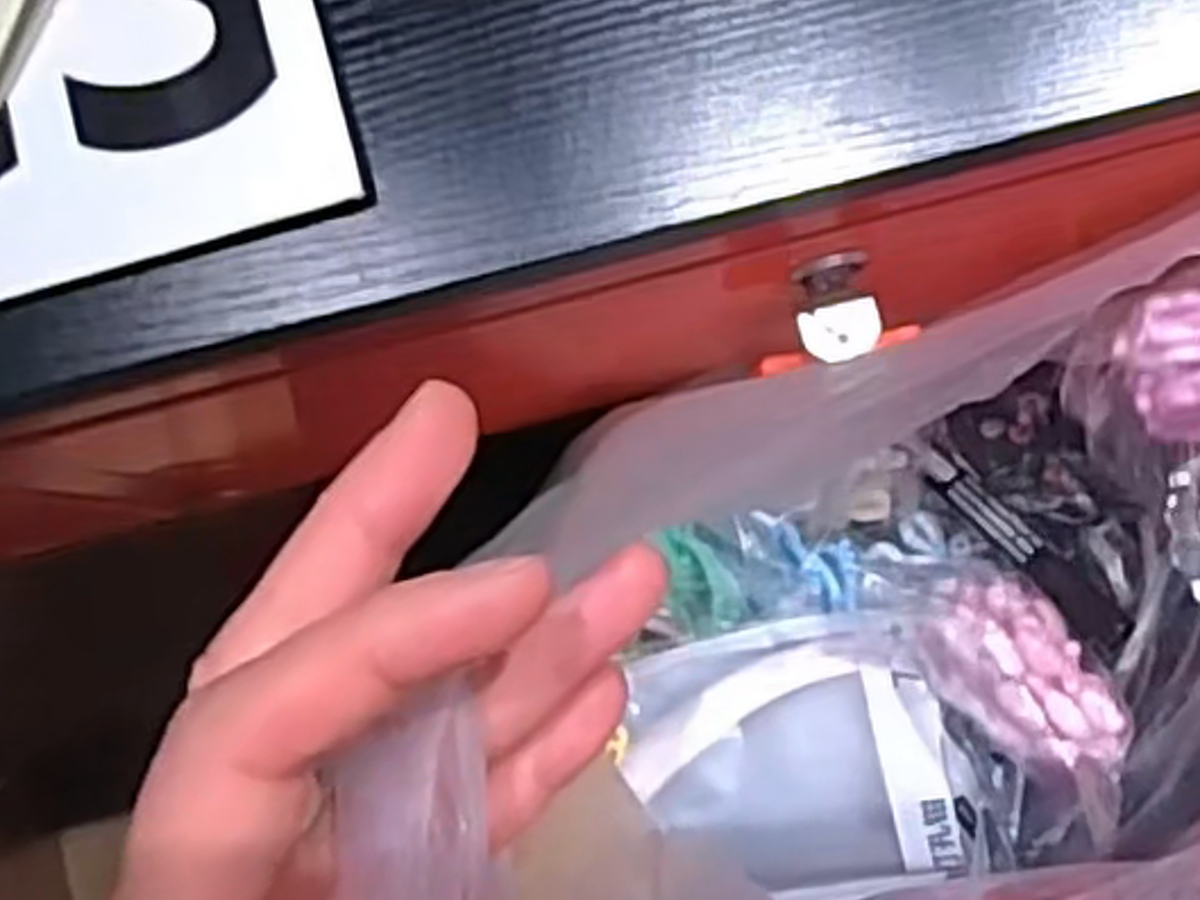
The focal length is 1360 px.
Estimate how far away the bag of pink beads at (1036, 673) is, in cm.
43.1
